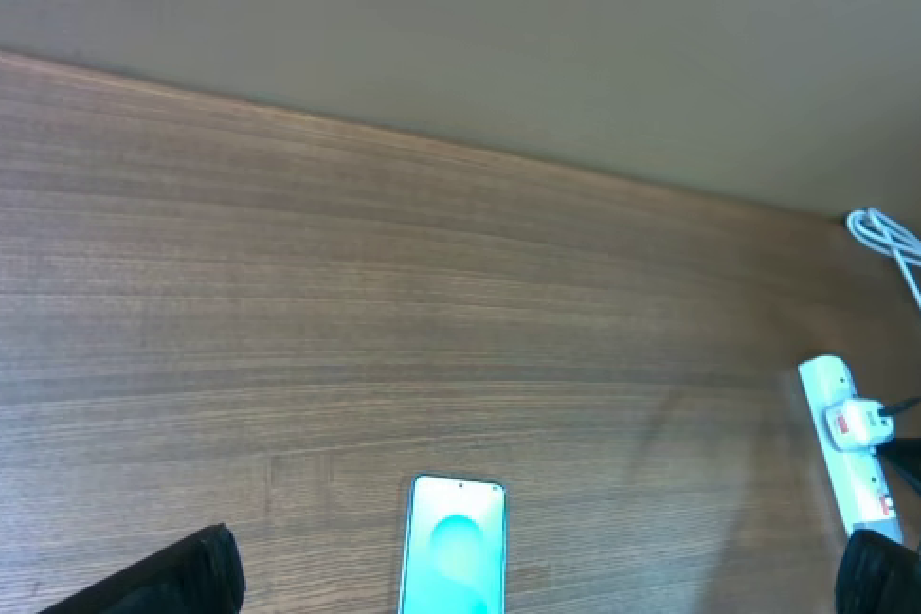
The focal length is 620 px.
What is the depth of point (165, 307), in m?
0.395
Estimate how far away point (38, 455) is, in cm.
33.5
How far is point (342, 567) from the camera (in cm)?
38.4
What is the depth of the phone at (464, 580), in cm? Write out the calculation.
True span: about 6.8 cm
Endpoints: (402, 577), (503, 582)
Apparent span = sqrt((503 - 402)^2 + (582 - 577)^2) = 101 px
Distance = focal length * true span / apparent span = 620 * 6.8 / 101 = 41.7 cm
